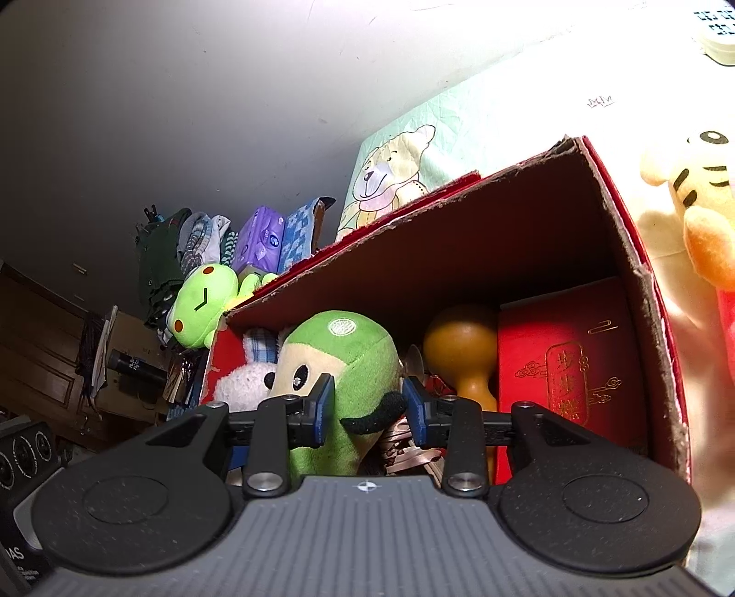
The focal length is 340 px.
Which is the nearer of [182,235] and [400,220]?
[400,220]

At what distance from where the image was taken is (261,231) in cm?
60.5

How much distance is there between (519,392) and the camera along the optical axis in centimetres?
16.8

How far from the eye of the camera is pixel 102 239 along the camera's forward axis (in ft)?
3.222

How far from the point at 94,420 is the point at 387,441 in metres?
2.556

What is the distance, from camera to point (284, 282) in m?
0.232

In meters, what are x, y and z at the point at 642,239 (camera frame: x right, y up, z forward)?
(0.194, 0.043, 0.185)

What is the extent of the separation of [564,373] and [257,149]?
668 millimetres

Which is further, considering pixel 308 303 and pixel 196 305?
pixel 196 305

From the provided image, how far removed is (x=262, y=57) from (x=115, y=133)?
43.8cm

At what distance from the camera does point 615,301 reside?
149mm

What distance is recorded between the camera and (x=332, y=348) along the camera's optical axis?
0.566ft

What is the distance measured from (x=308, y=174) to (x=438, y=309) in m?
0.546

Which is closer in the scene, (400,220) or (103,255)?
(400,220)

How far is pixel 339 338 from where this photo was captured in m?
0.177

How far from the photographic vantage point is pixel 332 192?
0.714 meters

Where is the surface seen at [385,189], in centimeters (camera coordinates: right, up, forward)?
(2.1, 14.5, 44.0)
